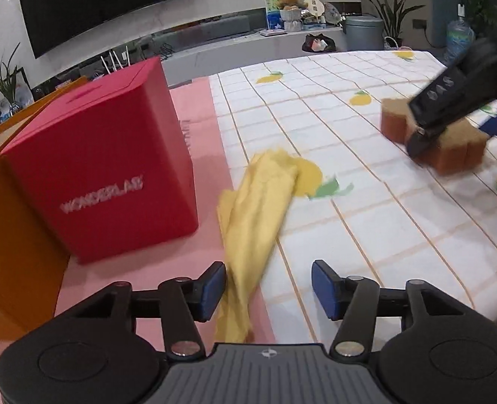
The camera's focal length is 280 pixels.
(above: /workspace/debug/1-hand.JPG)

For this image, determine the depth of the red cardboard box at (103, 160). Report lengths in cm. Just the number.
16.2
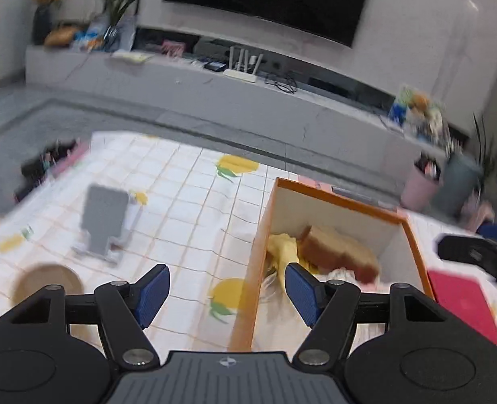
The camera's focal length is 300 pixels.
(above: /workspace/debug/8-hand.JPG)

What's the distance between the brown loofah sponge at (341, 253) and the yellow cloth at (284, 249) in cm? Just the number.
7.5
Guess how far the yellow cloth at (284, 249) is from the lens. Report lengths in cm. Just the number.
39.2
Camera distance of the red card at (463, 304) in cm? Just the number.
30.7
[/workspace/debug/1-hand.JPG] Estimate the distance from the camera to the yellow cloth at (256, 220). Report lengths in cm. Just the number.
19.6
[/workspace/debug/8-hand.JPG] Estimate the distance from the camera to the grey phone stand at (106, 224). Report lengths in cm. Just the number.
37.0
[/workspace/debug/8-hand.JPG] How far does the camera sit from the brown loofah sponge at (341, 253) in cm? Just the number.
38.1
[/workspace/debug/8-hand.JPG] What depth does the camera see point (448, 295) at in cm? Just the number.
31.3
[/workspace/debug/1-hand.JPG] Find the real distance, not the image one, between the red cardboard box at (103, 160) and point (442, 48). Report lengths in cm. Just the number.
278.7
